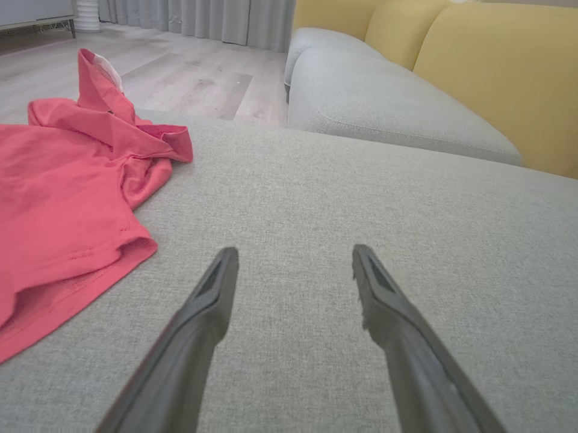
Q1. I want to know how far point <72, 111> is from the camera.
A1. approx. 26.7 centimeters

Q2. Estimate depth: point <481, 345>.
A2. approx. 19.4 centimeters

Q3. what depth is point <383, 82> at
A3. approx. 92.7 centimeters

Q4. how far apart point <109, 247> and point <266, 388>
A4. approx. 14.0 centimeters

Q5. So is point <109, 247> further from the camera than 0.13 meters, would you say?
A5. yep

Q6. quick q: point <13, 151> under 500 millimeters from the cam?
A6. yep

